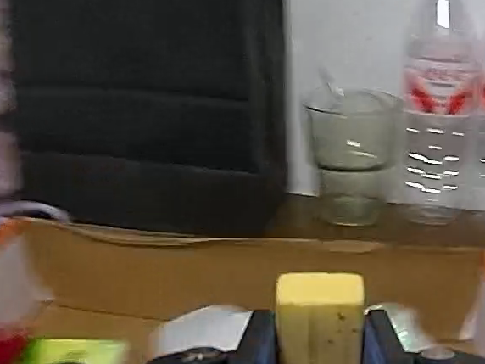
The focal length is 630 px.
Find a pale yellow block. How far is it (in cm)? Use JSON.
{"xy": [318, 309], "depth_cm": 12.1}
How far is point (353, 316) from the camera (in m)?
0.122
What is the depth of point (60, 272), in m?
0.430
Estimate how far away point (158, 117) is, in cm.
52.5
